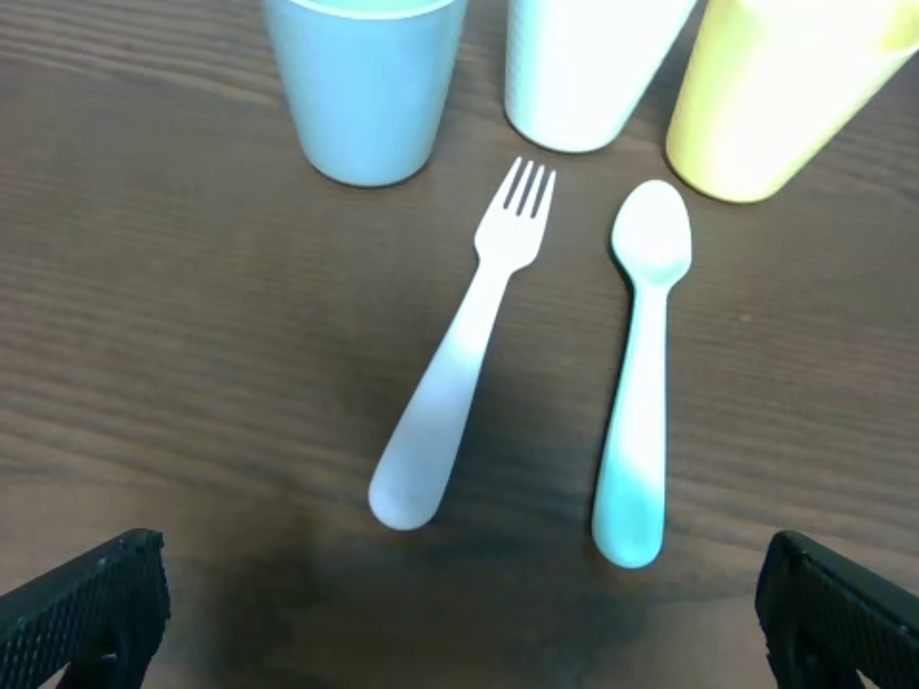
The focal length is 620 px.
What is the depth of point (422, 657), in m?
0.172
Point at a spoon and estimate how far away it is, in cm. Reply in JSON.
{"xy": [651, 236], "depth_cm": 25.3}
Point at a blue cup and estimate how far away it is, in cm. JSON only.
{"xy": [366, 50], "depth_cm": 19.7}
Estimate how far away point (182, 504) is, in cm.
18.7
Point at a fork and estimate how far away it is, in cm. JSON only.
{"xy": [408, 481], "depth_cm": 19.4}
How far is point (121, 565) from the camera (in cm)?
8.5
